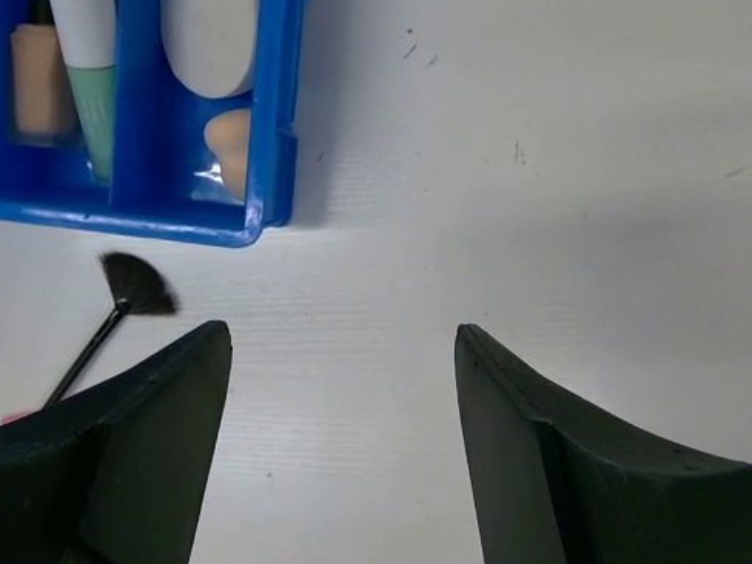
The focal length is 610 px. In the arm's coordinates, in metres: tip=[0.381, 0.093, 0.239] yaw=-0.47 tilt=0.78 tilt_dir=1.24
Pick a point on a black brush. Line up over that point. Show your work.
Black brush: at (134, 287)
Spot straight below the gripper: (406, 255)
Offset right in the picture ≈ -0.174 m
Offset up in the picture ≈ -0.024 m
Picture right, in the arm's axes = (cos(yaw), sin(yaw)) = (cos(-0.47), sin(-0.47)) = (0.892, -0.453)
Picture up, in the arm's axes = (-sin(yaw), cos(yaw)) = (0.453, 0.892)
Move = offset right × picture right + offset up × picture up = -0.174 × (0.892, -0.453) + (-0.024) × (0.453, 0.892) = (-0.166, 0.057) m
New position = tip + move = (0.381, 0.093) + (-0.166, 0.057) = (0.215, 0.150) m
Distance to move = √((-0.166)² + 0.057²) = 0.176 m
Lined up already (within 0.02 m)? 0.176 ≥ 0.02, so no
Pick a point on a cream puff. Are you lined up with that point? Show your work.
Cream puff: at (211, 13)
Spot straight below the gripper: (406, 255)
Offset right in the picture ≈ -0.101 m
Offset up in the picture ≈ 0.131 m
Picture right, in the arm's axes = (cos(yaw), sin(yaw)) = (cos(-0.47), sin(-0.47)) = (0.892, -0.453)
Picture up, in the arm's axes = (-sin(yaw), cos(yaw)) = (0.453, 0.892)
Move = offset right × picture right + offset up × picture up = -0.101 × (0.892, -0.453) + 0.131 × (0.453, 0.892) = (-0.031, 0.163) m
New position = tip + move = (0.381, 0.093) + (-0.031, 0.163) = (0.350, 0.256) m
Distance to move = √((-0.031)² + 0.163²) = 0.166 m
Lined up (within 0.02 m)? 0.166 ≥ 0.02, so no
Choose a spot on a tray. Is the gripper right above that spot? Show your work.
Tray: at (57, 210)
Spot straight below the gripper: (406, 255)
Offset right in the picture ≈ -0.167 m
Offset up in the picture ≈ 0.027 m
Picture right, in the arm's axes = (cos(yaw), sin(yaw)) = (cos(-0.47), sin(-0.47)) = (0.892, -0.453)
Picture up, in the arm's axes = (-sin(yaw), cos(yaw)) = (0.453, 0.892)
Move = offset right × picture right + offset up × picture up = -0.167 × (0.892, -0.453) + 0.027 × (0.453, 0.892) = (-0.137, 0.100) m
New position = tip + move = (0.381, 0.093) + (-0.137, 0.100) = (0.244, 0.193) m
Distance to move = √((-0.137)² + 0.100²) = 0.170 m
Lined up (within 0.02 m)? 0.170 ≥ 0.02, so no
